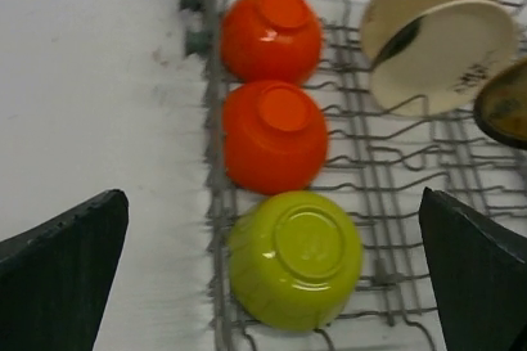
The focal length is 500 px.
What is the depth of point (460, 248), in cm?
11.3
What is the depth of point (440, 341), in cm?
43.1
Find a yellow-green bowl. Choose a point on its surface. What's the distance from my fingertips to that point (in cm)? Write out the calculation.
Where the fingertips would meet: at (268, 221), depth ≈ 14.8 cm
Yellow-green bowl: at (294, 247), depth ≈ 37.2 cm
Forward = object depth − fingertip depth = 37.2 − 14.8 = 22.4 cm
Right of the fingertips ≈ 0.7 cm
Down from the fingertips ≈ 5.6 cm
Total distance = √(forward² + right² + down²) = √(22.4² + 0.7² + 5.6²) = 23.1 cm
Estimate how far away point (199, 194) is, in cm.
43.4
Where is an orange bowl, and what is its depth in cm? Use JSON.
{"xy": [275, 127], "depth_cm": 41.1}
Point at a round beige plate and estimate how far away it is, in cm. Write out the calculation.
Location: (432, 70)
Edge pixels: (388, 110), (498, 5)
Span in the image = √((498 − 388)² + (110 − 5)²) = 152 px
Physical span ≈ 14.6 cm
Depth = focal length × physical span ÷ span in the image = 500 × 14.6 ÷ 152 = 48.0 cm
